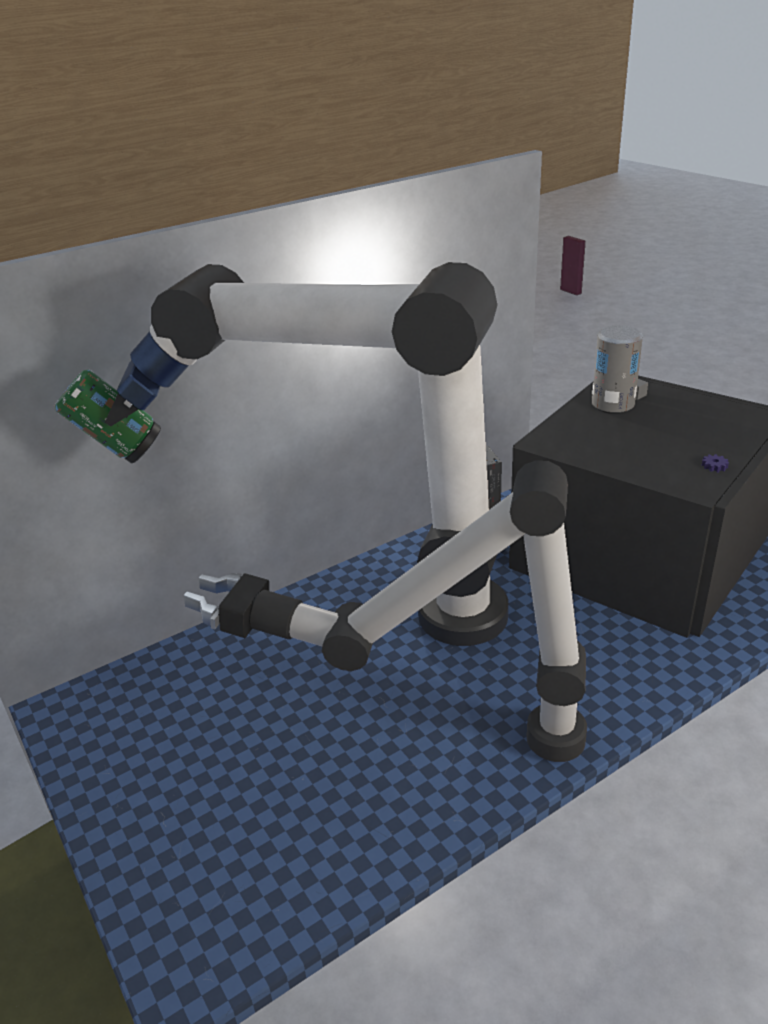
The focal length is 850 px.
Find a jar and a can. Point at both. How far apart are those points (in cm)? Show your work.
Jar: at (93, 413), depth ≈ 123.7 cm
Can: at (616, 369), depth ≈ 127.9 cm
Difference across the image ≈ 77.7 cm
Depth difference = 127.9 − 123.7 = 4.2 cm
Total distance = √(difference across the image² + depth difference²) = √(77.7² + 4.2²) = 77.8 cm
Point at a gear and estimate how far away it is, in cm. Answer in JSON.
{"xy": [715, 463], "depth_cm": 116.9}
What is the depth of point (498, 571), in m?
1.370
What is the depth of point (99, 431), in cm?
125.2
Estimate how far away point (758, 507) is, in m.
1.265
